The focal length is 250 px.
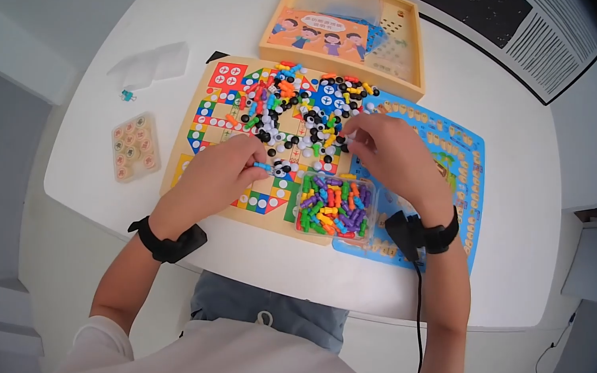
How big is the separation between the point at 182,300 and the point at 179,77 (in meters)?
0.58

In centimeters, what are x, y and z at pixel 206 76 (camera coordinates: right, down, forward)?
(-16.2, -20.6, 39.4)

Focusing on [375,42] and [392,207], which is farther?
[375,42]

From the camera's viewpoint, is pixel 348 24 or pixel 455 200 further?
pixel 348 24

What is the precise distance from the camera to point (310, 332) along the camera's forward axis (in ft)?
1.40

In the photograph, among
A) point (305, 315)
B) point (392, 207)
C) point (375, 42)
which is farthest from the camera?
point (305, 315)

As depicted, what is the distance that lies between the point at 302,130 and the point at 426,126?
0.761 feet

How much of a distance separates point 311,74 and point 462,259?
378 mm

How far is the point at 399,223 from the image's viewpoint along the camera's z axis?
300mm

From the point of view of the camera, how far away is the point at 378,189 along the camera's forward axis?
0.36 meters

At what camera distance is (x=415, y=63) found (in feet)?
1.36

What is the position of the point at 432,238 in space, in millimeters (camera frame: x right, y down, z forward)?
(163, 59, 258)

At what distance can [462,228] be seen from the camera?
1.213 ft

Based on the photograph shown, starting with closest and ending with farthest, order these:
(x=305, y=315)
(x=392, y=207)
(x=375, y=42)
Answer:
(x=392, y=207), (x=375, y=42), (x=305, y=315)

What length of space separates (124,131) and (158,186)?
0.13 m

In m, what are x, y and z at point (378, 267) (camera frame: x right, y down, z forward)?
(0.127, 0.123, 0.351)

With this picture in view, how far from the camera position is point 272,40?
0.40m

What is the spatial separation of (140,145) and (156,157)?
0.123 feet

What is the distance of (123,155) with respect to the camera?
339 millimetres

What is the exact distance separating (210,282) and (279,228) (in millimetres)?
260

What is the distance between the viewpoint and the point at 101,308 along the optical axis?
0.736 feet

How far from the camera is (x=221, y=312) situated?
0.42 meters

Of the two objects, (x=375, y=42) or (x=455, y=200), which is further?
(x=375, y=42)
